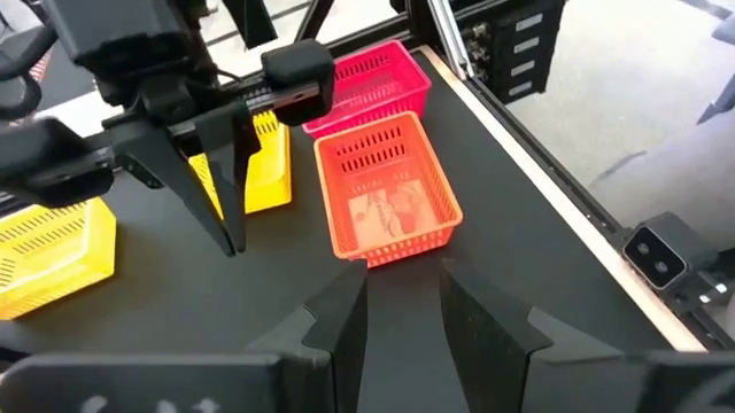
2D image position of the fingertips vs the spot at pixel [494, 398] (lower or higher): higher
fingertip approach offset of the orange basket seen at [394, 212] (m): 0.27
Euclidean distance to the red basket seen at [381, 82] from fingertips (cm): 43
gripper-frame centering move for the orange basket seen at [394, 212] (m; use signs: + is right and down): (0.01, 0.08)
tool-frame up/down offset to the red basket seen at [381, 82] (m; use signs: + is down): -0.05
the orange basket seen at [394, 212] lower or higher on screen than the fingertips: higher
